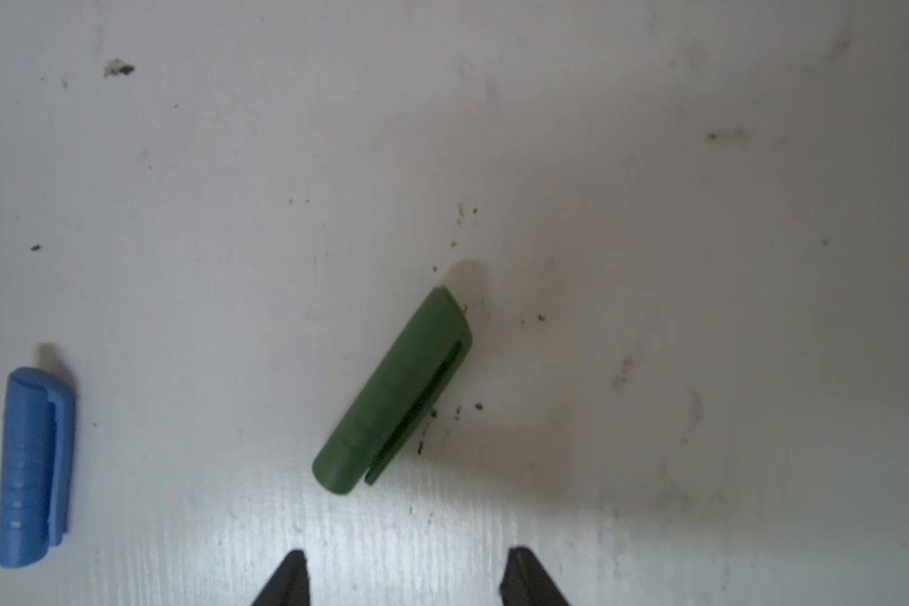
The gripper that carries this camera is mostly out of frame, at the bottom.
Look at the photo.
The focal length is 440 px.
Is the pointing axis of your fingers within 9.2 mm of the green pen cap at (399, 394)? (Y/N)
N
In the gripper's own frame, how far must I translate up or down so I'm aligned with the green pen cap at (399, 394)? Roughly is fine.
2 cm up.
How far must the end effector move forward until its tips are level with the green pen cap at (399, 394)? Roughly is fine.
3 cm forward.
